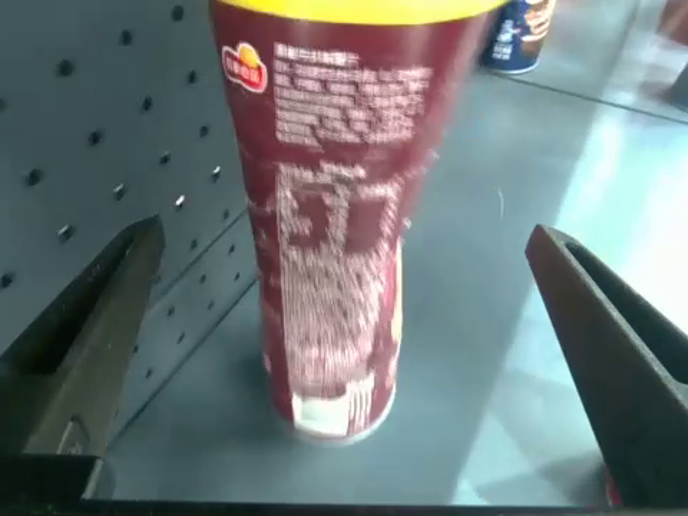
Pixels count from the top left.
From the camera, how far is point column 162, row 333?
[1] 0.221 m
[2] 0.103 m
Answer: 1
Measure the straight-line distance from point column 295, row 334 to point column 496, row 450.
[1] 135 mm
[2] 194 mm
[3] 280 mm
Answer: 1
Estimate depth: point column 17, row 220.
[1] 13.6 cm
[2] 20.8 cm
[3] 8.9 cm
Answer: 1
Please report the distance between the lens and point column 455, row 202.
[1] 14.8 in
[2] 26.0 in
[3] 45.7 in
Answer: 1
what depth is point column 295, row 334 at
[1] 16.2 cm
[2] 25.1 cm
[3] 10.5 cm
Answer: 1
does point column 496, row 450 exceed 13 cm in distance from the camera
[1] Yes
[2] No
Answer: 1
